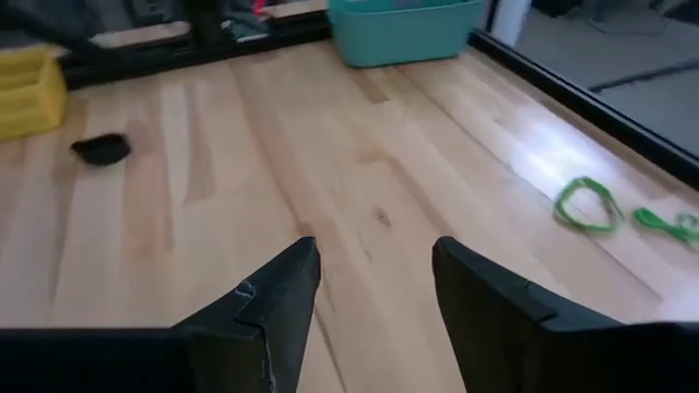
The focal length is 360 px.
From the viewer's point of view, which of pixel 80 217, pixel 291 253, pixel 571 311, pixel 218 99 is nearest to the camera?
pixel 571 311

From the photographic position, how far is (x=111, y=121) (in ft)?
1.39

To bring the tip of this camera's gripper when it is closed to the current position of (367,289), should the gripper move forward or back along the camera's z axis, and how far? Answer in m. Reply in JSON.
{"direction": "forward", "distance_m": 0.153}

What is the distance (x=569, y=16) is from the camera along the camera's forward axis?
2.68 metres

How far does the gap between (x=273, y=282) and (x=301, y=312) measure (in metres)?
0.01

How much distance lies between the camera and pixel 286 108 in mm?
432

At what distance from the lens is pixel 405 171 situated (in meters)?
0.35

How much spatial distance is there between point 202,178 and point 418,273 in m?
0.23

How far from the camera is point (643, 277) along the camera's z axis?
0.863 ft

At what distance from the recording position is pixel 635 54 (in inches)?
89.32

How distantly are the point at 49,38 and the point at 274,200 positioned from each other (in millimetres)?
375

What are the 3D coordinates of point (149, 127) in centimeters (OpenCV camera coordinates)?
(-23.1, -7.7, 41.3)

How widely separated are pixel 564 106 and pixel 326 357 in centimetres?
39.5

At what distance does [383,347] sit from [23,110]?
454mm

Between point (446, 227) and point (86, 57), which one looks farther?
point (86, 57)

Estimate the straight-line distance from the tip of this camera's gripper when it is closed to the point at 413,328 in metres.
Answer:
0.15

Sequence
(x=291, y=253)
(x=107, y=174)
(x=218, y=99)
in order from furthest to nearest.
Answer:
(x=218, y=99) > (x=107, y=174) > (x=291, y=253)

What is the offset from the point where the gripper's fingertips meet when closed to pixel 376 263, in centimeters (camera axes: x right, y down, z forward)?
(1.2, 3.6, 16.9)

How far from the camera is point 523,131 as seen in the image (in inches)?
15.39

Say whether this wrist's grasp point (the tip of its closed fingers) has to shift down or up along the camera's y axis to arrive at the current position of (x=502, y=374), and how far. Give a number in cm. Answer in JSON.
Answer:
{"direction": "down", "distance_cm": 1.7}

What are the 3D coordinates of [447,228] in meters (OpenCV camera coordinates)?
(0.084, 0.030, 0.300)

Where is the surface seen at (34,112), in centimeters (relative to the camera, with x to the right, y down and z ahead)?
(-34.9, -9.0, 39.3)

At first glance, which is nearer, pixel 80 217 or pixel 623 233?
pixel 623 233

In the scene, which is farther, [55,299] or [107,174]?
[107,174]

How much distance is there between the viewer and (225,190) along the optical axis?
1.110ft

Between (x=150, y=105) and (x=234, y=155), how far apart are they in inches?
6.56

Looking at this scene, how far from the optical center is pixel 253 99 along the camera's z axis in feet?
1.47
